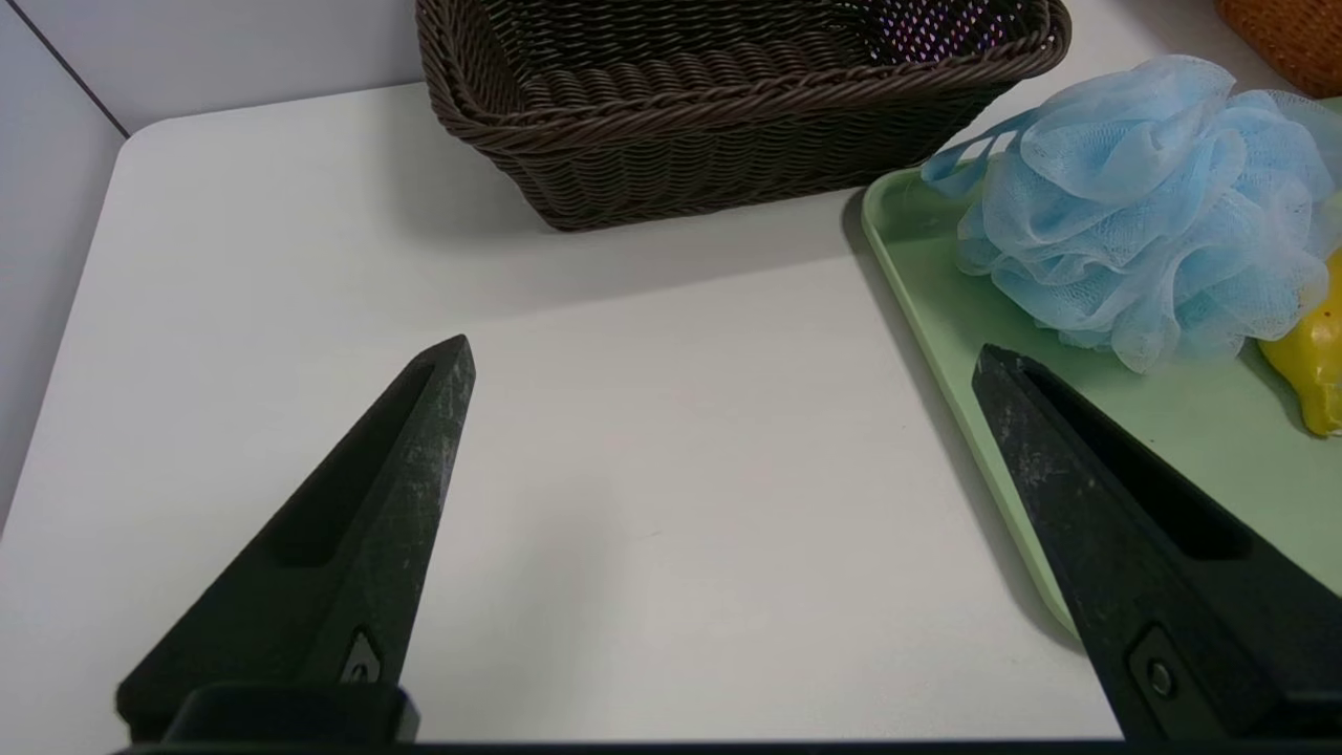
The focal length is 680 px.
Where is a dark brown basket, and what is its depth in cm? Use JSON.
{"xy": [734, 105], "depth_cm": 28.3}
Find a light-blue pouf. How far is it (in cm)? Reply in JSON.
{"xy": [1143, 199], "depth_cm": 25.9}
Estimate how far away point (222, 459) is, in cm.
31.2
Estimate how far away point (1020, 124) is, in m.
0.330
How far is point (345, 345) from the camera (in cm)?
34.4
